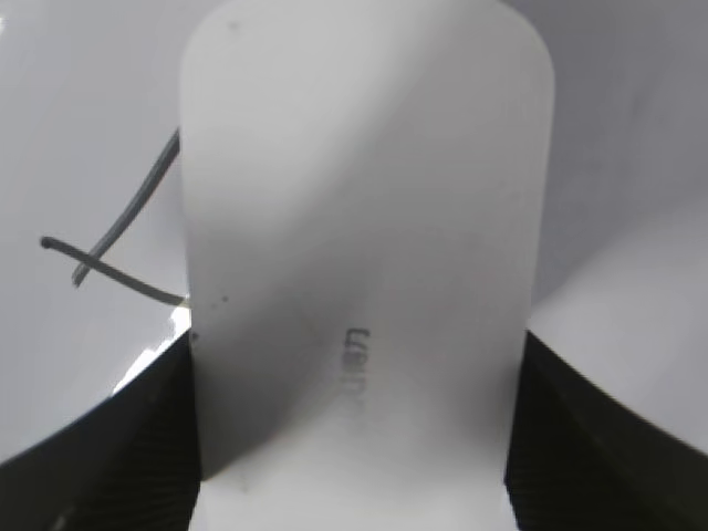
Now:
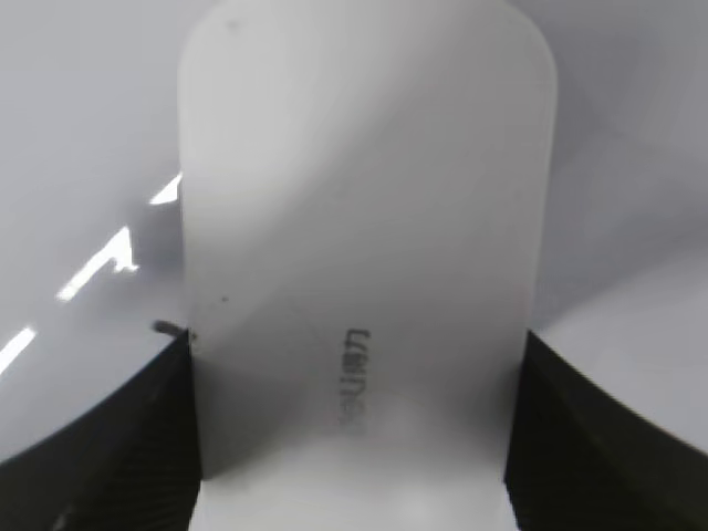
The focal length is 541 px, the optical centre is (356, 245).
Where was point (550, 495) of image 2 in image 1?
on the gripper
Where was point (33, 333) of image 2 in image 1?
out of view
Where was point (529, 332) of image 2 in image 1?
on the gripper
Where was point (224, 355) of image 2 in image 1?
moved
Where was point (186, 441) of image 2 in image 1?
on the gripper
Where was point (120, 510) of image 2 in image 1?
on the gripper
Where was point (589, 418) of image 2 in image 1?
on the gripper
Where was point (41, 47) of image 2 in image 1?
out of view
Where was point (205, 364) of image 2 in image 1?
on the gripper
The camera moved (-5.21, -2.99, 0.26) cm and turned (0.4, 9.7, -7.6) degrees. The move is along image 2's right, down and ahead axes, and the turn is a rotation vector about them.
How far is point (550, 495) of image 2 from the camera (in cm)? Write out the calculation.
Same point in image 1: it moves with the camera, so can't triangulate
Depth by eye: about 8.6 cm
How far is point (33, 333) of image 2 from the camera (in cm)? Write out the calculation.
Same point in image 1: out of view, so can't triangulate
Depth by eye: about 13.8 cm
